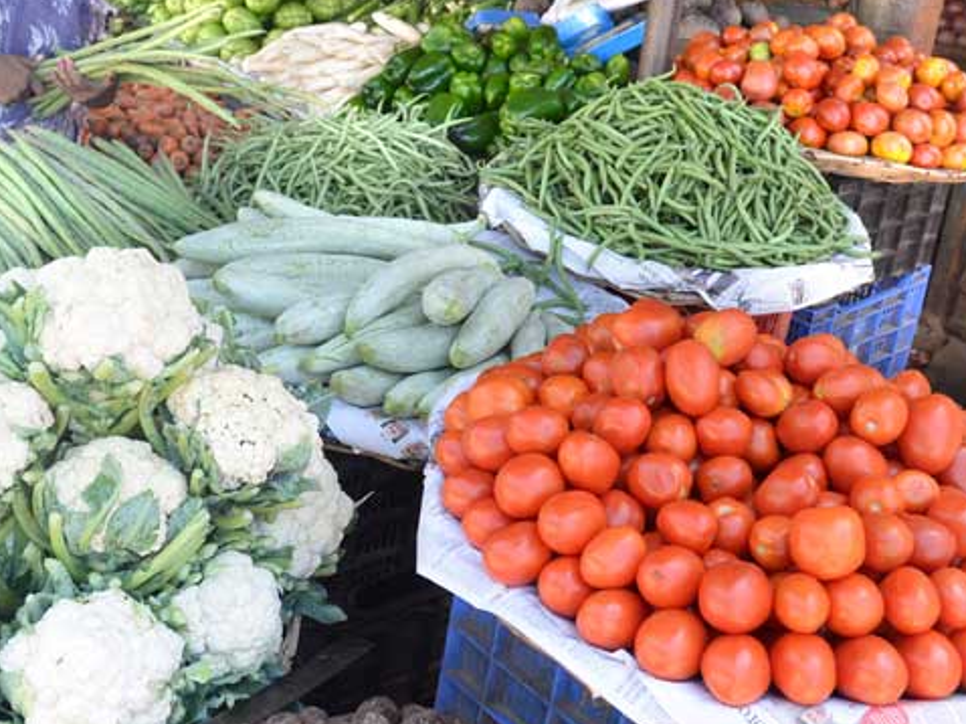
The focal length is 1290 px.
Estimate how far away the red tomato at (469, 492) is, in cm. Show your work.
Edges: (440, 493), (491, 493)
Physical span ≈ 7.2 cm
Span in pixels = 491 - 440 = 51 px
Distance = focal length · physical span / span in pixels = 1290 · 7.2 / 51 = 182.1 cm
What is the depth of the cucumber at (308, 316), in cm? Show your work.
Edges: (274, 321), (351, 302)
Physical span ≈ 14.8 cm
Span in pixels = √((351 - 274)² + (321 - 302)²) = 79 px
Distance = focal length · physical span / span in pixels = 1290 · 14.8 / 79 = 241.7 cm
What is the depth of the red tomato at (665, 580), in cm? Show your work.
Edges: (636, 576), (702, 576)
Physical span ≈ 8.2 cm
Span in pixels = 702 - 636 = 66 px
Distance = focal length · physical span / span in pixels = 1290 · 8.2 / 66 = 160.3 cm
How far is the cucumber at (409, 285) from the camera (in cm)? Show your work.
Edges: (343, 326), (495, 259)
Physical span ≈ 31.5 cm
Span in pixels = √((495 - 343)² + (326 - 259)²) = 166 px
Distance = focal length · physical span / span in pixels = 1290 · 31.5 / 166 = 244.8 cm
